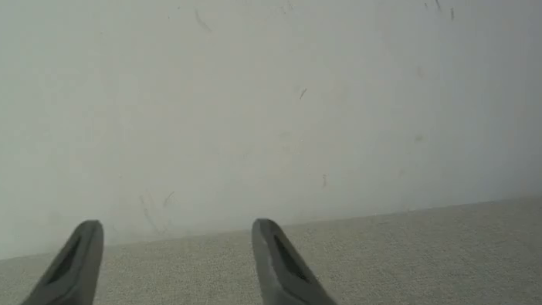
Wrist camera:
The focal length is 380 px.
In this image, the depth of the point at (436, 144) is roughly 57.2 centimeters.
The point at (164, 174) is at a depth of 52.6 centimeters.
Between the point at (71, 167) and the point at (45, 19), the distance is 20.0 centimeters.
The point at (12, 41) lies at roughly 43.1 centimeters from the camera.
